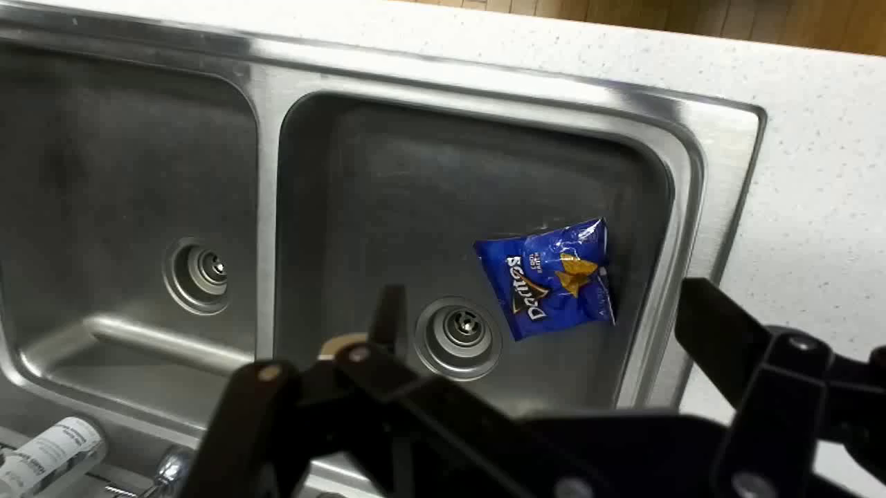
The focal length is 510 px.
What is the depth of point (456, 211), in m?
0.59
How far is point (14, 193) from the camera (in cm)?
68.5
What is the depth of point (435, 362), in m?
0.67
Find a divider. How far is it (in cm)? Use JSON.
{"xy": [266, 228], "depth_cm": 51.2}
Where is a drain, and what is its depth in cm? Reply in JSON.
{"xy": [458, 337], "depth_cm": 66.9}
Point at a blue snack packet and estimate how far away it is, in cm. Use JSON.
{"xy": [547, 279], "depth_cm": 54.2}
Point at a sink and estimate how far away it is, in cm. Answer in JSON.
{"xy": [730, 131], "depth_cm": 38.0}
